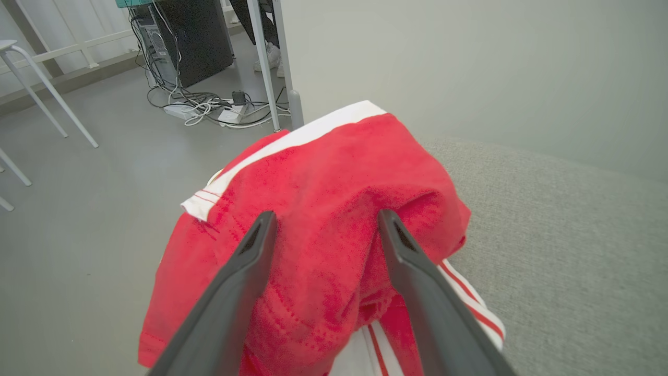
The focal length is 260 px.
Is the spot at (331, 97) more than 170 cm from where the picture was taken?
Nope.
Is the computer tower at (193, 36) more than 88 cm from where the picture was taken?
Yep.
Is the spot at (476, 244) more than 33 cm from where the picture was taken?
Nope.
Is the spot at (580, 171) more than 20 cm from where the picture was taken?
Yep.
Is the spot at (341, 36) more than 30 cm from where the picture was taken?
Yep.
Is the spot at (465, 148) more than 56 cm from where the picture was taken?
Nope.
